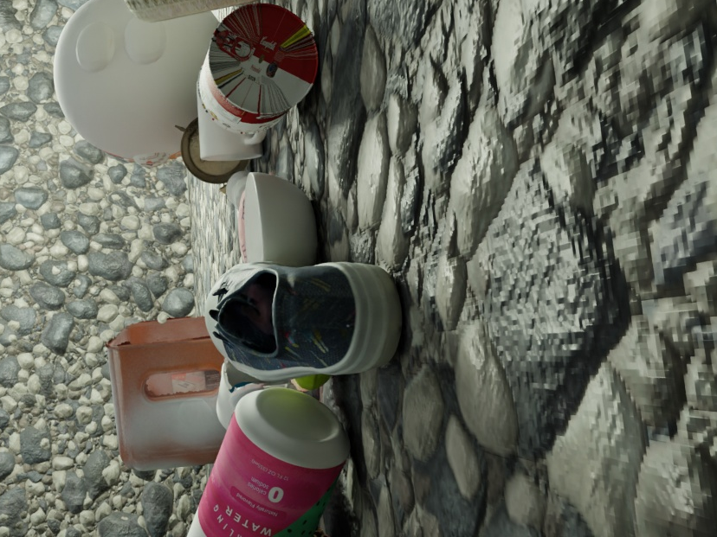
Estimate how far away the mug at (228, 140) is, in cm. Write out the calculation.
Endpoints: (197, 83), (261, 156)
Actual size ≈ 11.2 cm
Apparent size = sqrt((261 - 197)^2 + (156 - 83)^2) = 97 px
Focal length ≈ 790 px
Depth = focal length * actual size / apparent size = 790 * 11.2 / 97 = 91.2 cm
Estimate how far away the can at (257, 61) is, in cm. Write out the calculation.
Endpoints: (257, 3), (257, 133)
Actual size ≈ 10.9 cm
Apparent size = 133 - 3 = 130 px
Depth = focal length * actual size / apparent size = 790 * 10.9 / 130 = 66.2 cm
